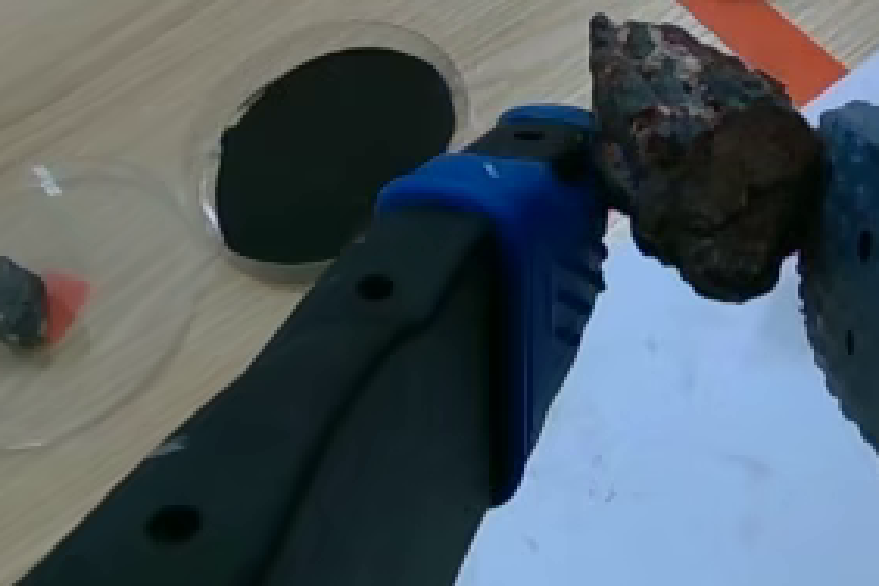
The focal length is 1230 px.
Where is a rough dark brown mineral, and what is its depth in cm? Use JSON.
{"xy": [709, 157], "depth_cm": 13.5}
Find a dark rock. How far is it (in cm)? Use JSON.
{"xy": [4, 294], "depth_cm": 34.0}
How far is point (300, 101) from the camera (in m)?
0.388
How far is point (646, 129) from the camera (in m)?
0.135
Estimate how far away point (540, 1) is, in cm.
39.7
